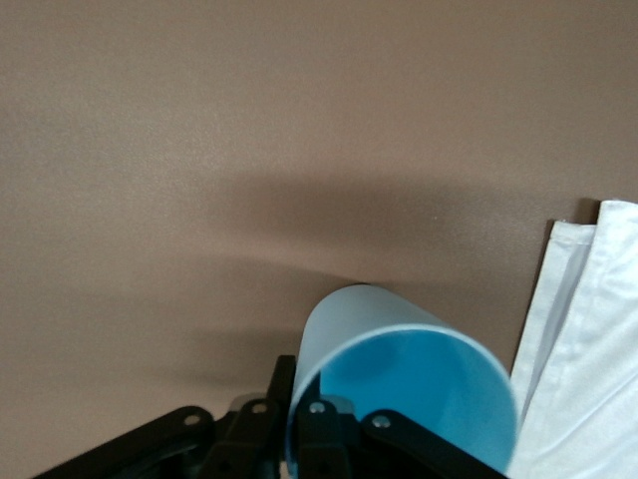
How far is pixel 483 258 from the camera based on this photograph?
20.1 cm

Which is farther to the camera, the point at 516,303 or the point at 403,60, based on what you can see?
the point at 516,303

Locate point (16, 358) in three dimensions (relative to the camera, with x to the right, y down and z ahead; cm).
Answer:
(-15.1, 5.7, 18.9)

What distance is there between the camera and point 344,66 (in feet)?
0.602

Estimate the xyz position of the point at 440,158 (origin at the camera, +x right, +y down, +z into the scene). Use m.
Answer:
(0.059, -0.043, 0.193)

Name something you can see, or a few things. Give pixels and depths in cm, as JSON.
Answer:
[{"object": "blue cup", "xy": [403, 384], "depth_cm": 19.7}]

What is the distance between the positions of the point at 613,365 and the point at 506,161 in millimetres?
129

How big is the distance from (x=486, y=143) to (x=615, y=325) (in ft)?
0.404

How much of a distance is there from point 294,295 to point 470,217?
98 millimetres

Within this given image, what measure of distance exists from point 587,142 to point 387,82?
109mm

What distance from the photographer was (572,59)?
191 millimetres

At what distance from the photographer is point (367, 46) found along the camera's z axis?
7.20 inches

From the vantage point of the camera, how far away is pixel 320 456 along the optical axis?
8.9cm

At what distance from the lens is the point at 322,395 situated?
0.436 feet

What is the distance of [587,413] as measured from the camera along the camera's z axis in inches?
8.49

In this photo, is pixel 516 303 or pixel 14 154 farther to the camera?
pixel 516 303

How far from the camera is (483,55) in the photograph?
0.188m
